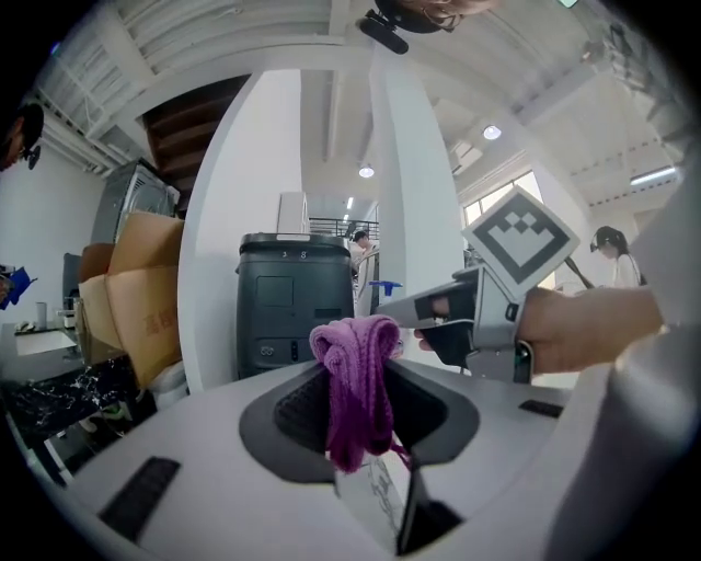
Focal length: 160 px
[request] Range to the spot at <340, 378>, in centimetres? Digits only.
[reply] 9.0
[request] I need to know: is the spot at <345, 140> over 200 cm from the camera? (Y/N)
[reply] Y.
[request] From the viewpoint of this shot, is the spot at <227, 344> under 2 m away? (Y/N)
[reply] Y.
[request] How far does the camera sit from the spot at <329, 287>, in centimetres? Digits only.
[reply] 70.3
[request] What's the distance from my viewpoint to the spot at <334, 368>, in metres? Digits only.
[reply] 0.093
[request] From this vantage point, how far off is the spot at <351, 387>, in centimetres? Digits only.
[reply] 8.7
